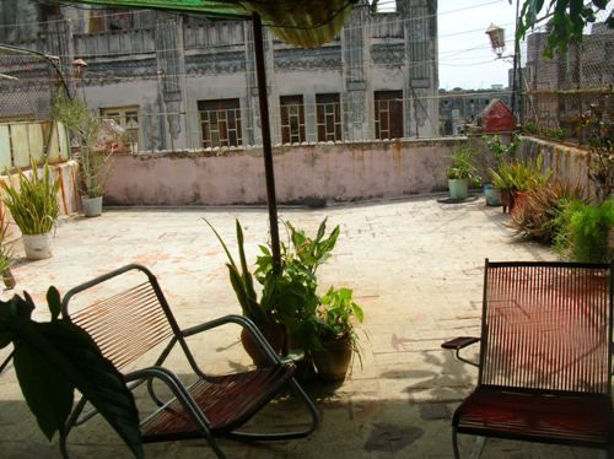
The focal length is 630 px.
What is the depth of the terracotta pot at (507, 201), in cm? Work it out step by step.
Endpoints: (506, 188), (509, 212)
Actual size ~ 33.2 cm
Size in pixels = sqrt((509 - 506)**2 + (212 - 188)**2) = 24 px
Distance from the camera = focal length * actual size / size in pixels = 630 * 33.2 / 24 = 871.5 cm
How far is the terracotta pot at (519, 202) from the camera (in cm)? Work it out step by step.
Endpoints: (521, 191), (516, 214)
Actual size ~ 28.8 cm
Size in pixels = sqrt((521 - 516)**2 + (214 - 191)**2) = 24 px
Distance from the camera = focal length * actual size / size in pixels = 630 * 28.8 / 24 = 756.0 cm
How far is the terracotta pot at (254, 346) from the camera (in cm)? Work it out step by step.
Endpoints: (240, 339), (285, 339)
Actual size ~ 24.7 cm
Size in pixels = 285 - 240 = 45 px
Distance from the camera = focal length * actual size / size in pixels = 630 * 24.7 / 45 = 345.8 cm
